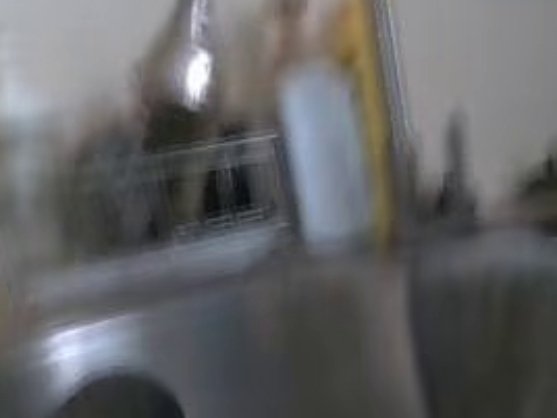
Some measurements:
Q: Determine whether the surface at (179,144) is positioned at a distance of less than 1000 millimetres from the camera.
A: Yes.
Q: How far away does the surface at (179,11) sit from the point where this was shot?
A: 435 millimetres.
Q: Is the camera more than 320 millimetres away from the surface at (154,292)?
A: Yes.
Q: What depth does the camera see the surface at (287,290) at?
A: 555 millimetres.
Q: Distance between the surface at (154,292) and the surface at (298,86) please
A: 181 millimetres.
